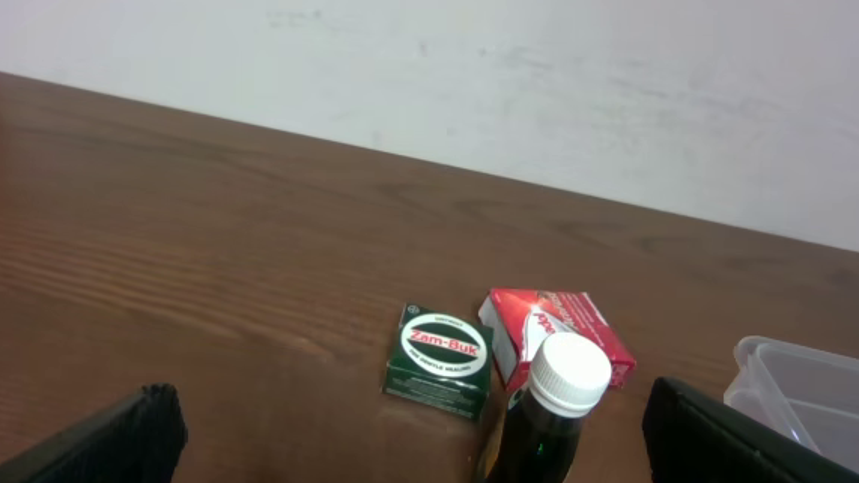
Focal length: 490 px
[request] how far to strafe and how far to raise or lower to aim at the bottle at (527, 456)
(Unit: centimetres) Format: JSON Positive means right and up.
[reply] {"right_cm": 5, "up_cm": -10}
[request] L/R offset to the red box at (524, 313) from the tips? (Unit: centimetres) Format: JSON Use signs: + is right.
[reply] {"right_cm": 8}
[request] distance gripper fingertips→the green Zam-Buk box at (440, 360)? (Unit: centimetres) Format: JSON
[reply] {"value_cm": 21}
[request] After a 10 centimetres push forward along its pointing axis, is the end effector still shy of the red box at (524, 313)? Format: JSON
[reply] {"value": true}
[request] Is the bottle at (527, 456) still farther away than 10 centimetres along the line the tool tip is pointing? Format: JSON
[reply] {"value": false}
